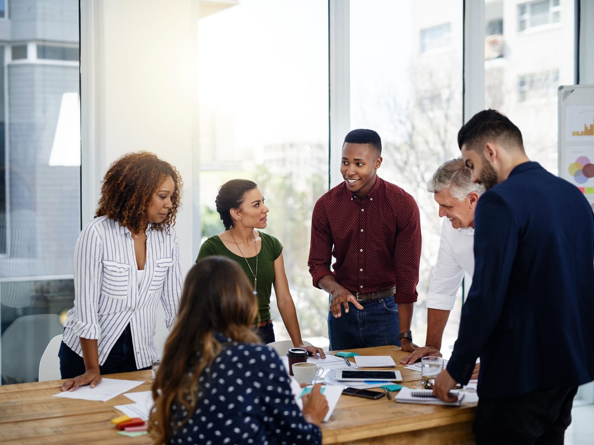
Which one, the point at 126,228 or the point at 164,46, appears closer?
the point at 126,228

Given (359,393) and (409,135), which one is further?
(409,135)

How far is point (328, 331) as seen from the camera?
3469 mm

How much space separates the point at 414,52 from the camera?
4433mm

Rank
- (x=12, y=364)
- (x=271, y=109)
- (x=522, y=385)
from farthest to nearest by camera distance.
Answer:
(x=271, y=109) → (x=12, y=364) → (x=522, y=385)

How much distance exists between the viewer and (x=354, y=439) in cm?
173

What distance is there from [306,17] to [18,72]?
1.88 meters

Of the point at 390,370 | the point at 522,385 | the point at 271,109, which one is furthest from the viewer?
the point at 271,109

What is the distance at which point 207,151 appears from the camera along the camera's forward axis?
151 inches

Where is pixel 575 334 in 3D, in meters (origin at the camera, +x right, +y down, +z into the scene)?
(0.81, 0.33, 1.77)

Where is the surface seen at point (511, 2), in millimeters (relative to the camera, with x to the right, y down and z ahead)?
(1653, -1694, 4662)

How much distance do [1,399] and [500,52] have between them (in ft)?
13.7

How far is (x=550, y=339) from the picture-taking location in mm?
1738

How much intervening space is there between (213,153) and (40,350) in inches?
61.9

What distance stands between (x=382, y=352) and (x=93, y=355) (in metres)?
1.22

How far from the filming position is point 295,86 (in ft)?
13.5

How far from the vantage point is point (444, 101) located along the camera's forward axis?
4.56m

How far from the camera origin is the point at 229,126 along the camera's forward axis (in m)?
3.92

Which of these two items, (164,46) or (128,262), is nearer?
(128,262)

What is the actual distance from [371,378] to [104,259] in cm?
111

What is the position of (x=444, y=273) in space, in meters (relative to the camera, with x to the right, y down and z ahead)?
(0.66, 0.23, 2.71)

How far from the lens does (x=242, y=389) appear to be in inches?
56.2

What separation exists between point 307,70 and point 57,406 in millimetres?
2892
